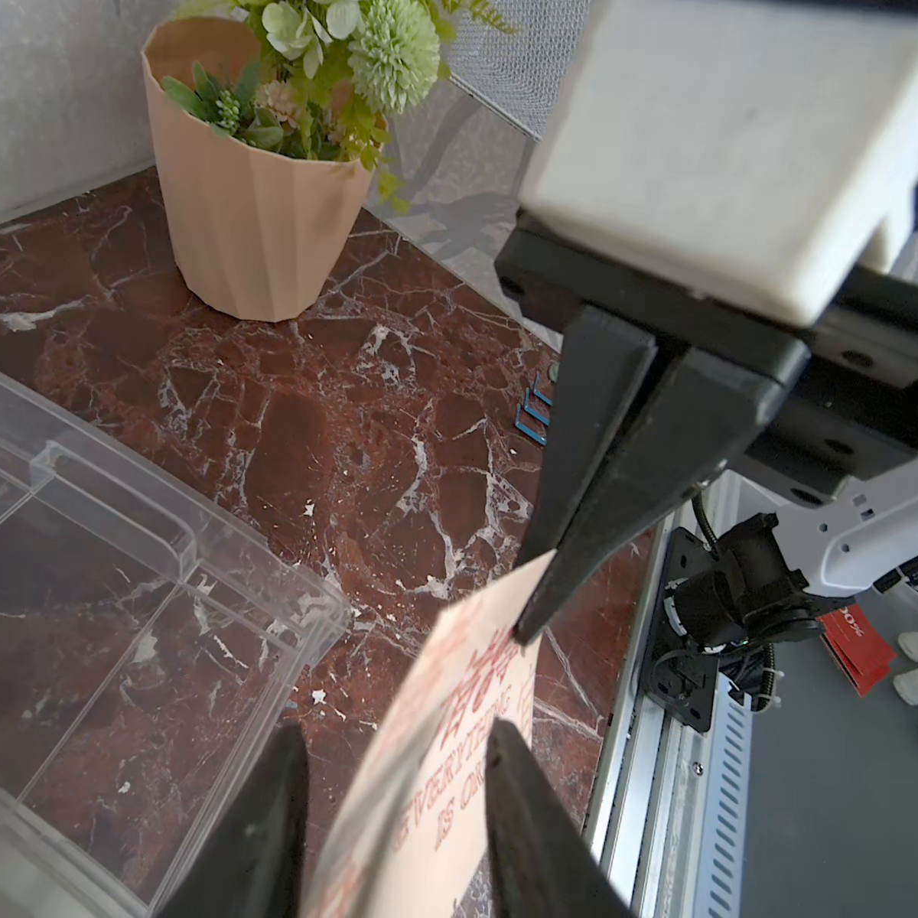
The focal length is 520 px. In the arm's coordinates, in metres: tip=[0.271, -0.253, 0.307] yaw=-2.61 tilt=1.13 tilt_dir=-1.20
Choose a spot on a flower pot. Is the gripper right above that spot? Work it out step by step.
Flower pot: at (253, 215)
Going straight down, the gripper lands at: (397, 747)
Offset right in the image: about -0.072 m
Offset up in the image: about 0.385 m
Image right, in the arm's axes = (cos(yaw), sin(yaw)) = (cos(-2.61), sin(-2.61)) = (-0.862, -0.507)
Image up, in the arm's axes = (-sin(yaw), cos(yaw)) = (0.507, -0.862)
Move = offset right * image right + offset up * image up = -0.072 * (-0.862, -0.507) + 0.385 * (0.507, -0.862) = (0.257, -0.295) m
Goal = tip + move = (0.271, -0.253) + (0.257, -0.295) = (0.528, -0.548) m
Distance to move = sqrt(0.257^2 + (-0.295)^2) = 0.391 m
Lined up (within 0.02 m)? 0.391 >= 0.02, so no
